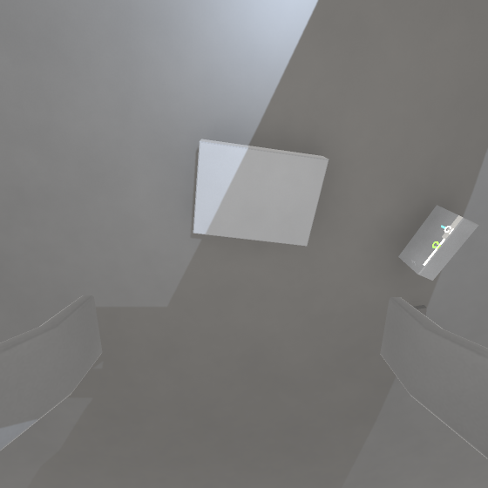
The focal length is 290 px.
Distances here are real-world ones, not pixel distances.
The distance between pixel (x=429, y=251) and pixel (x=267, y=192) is 14.0 cm.
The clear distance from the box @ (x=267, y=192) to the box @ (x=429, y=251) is 9.1 cm.
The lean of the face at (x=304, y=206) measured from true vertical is 90 deg.
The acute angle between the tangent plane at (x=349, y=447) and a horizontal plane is 0 deg.
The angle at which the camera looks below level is 65 deg.
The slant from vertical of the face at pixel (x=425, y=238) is 0 deg.
